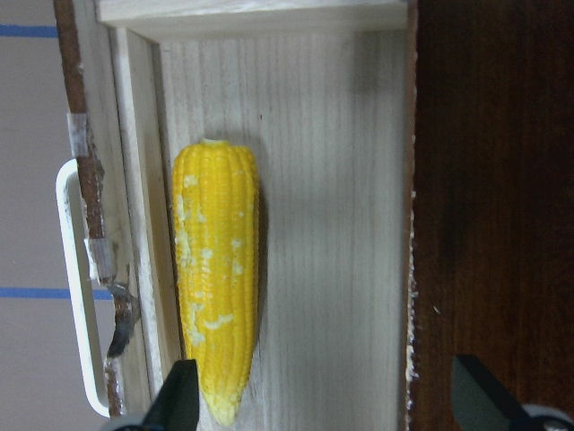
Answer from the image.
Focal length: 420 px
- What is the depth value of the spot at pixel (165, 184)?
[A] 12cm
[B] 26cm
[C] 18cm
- [B]
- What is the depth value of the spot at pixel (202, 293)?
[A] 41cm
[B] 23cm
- [B]
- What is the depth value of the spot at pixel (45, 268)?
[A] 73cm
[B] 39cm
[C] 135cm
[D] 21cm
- [B]
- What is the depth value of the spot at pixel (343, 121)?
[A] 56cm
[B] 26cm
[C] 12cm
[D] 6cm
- [B]
